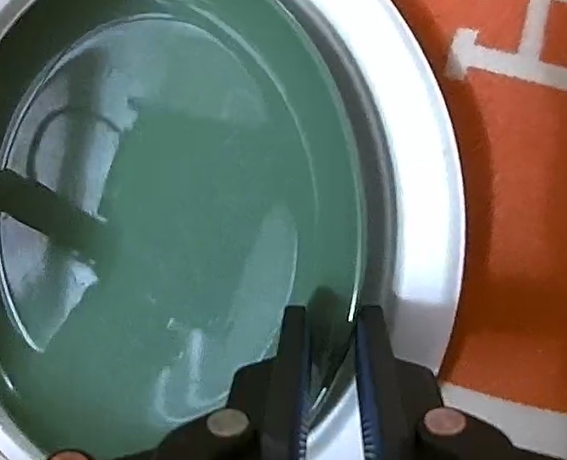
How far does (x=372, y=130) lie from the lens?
0.128m

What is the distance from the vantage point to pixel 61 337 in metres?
0.178

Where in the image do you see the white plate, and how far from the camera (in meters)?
(412, 79), 0.123 meters

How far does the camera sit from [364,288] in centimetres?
12.5

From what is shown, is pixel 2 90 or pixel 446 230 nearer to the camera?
pixel 446 230

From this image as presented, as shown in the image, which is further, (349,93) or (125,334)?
(125,334)

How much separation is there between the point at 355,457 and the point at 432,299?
0.162 ft

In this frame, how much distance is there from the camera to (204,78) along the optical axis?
6.09 inches

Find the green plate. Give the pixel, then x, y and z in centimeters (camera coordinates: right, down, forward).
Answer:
[176, 182], at (-3.4, -1.5, 16.0)

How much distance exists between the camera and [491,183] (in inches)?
5.31

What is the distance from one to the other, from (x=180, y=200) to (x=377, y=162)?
6.5cm

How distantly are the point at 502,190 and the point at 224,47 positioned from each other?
3.67 inches

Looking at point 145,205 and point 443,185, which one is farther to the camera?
point 145,205

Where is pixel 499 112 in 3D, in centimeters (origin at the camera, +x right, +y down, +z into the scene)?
(6.0, -3.2, 13.3)

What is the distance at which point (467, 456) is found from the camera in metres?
0.069

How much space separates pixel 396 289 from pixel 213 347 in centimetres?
6.1

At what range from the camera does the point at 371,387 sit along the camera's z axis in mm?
91

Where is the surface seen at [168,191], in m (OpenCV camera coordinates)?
(-0.036, -0.012, 0.161)

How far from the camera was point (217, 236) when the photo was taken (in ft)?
0.508
